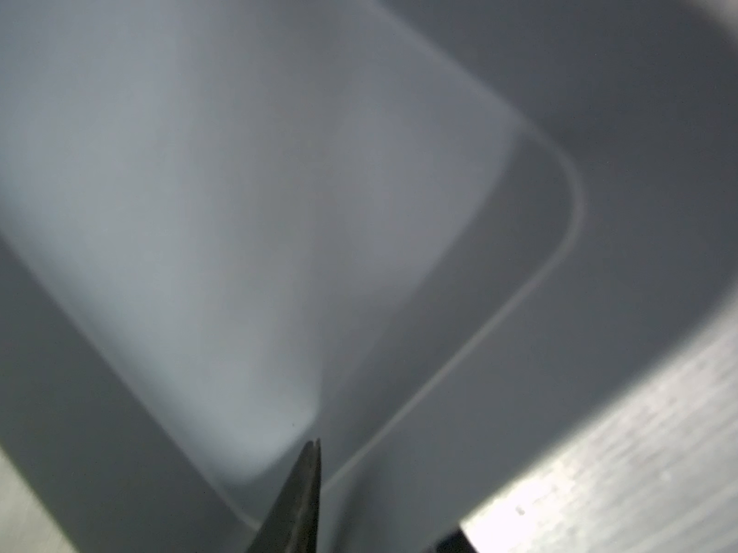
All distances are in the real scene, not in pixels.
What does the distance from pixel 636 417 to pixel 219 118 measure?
5.93 inches

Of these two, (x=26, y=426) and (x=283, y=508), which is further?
(x=26, y=426)

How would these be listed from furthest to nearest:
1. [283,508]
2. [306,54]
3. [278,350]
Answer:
[278,350] > [306,54] > [283,508]

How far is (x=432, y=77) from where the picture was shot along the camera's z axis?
0.275 feet

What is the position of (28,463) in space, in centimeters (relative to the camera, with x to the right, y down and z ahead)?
(-11.7, 6.0, 10.5)

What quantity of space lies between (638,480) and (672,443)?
0.51 inches

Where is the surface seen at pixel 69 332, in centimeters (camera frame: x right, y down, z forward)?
(-13.5, 2.4, 13.9)

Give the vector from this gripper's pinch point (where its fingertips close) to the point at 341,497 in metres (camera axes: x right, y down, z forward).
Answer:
(-0.010, 0.020, 0.012)

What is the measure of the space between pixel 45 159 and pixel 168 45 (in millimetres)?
84

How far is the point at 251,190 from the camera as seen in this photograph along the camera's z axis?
0.356ft

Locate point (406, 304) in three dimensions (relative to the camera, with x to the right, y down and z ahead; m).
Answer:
(0.011, 0.008, 0.096)

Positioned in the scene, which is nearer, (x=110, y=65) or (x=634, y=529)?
(x=634, y=529)

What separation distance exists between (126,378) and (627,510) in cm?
18.9

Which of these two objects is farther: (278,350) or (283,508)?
(278,350)

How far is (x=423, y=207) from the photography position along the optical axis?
90 mm

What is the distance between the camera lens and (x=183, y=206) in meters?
0.12

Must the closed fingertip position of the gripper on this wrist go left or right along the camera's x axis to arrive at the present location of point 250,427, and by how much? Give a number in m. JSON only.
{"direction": "left", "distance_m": 0.048}

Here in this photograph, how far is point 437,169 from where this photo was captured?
0.09m

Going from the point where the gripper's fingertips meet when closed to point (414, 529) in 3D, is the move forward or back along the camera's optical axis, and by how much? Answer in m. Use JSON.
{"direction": "back", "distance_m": 0.031}

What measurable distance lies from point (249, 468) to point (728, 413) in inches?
5.98

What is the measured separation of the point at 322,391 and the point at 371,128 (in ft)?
0.27

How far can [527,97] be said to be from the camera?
0.08m

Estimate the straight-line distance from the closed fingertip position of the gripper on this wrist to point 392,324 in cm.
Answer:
3.8

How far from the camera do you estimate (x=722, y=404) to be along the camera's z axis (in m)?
0.07

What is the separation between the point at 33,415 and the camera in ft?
0.37

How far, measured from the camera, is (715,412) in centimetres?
7.5

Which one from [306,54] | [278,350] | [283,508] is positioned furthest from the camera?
[278,350]
